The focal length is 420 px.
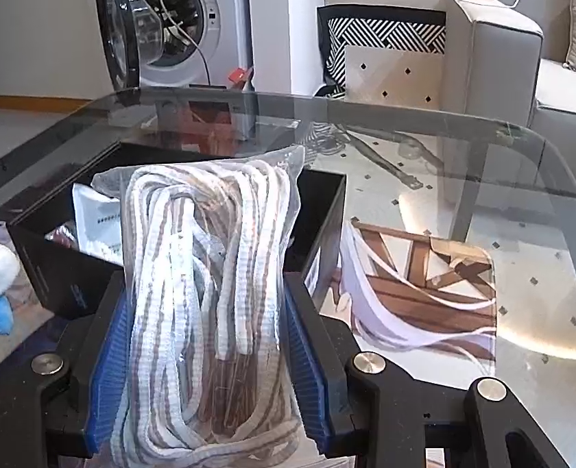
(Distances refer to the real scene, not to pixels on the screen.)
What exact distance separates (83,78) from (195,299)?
71.52 inches

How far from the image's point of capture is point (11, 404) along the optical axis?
0.059m

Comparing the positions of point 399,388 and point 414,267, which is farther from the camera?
point 414,267

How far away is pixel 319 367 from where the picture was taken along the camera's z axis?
8.3 centimetres

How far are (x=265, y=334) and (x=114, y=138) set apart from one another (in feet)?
1.531

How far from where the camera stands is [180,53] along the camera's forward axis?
1262 mm

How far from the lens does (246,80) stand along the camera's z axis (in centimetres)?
120.6

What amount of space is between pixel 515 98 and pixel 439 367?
88.6cm

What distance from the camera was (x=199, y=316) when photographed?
10.9 cm

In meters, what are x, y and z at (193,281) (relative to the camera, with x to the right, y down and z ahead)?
(-0.025, 0.013, 0.110)

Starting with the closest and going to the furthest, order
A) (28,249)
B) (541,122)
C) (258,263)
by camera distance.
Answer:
1. (258,263)
2. (28,249)
3. (541,122)

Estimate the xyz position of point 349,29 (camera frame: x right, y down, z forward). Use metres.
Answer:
(0.280, -0.820, 1.569)

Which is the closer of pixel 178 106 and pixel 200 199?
pixel 200 199

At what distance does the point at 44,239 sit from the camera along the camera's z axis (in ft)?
0.661

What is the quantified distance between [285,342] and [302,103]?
0.513 metres

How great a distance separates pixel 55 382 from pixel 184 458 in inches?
1.76

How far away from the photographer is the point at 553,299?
26.9 centimetres

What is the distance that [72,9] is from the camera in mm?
1356

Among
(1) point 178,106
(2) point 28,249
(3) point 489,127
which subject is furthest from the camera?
(1) point 178,106

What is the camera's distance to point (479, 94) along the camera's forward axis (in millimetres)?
904

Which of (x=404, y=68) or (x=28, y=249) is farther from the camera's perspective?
(x=404, y=68)

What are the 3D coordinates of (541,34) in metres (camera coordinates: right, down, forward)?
(0.616, -0.423, 0.768)

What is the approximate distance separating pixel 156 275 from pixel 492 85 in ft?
3.270
